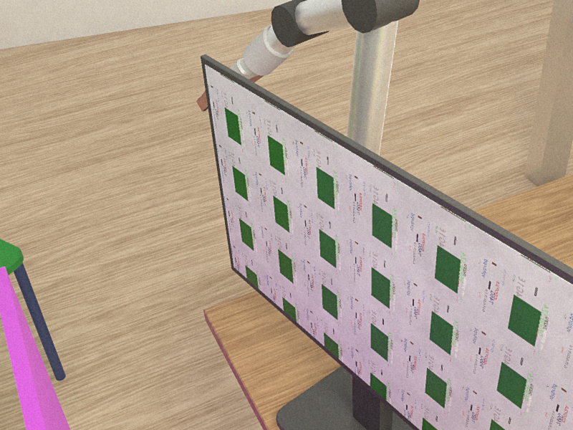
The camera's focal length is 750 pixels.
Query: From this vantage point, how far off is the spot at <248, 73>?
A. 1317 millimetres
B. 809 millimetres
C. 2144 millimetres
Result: A. 1317 millimetres
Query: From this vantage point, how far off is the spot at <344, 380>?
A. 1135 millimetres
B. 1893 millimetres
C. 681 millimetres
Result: A. 1135 millimetres
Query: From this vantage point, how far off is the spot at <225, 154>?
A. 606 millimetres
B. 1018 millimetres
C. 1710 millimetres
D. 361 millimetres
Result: B. 1018 millimetres
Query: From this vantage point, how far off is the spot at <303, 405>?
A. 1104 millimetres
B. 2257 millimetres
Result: A. 1104 millimetres
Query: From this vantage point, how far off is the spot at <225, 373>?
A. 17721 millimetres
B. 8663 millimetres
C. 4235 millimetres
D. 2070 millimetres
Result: D. 2070 millimetres
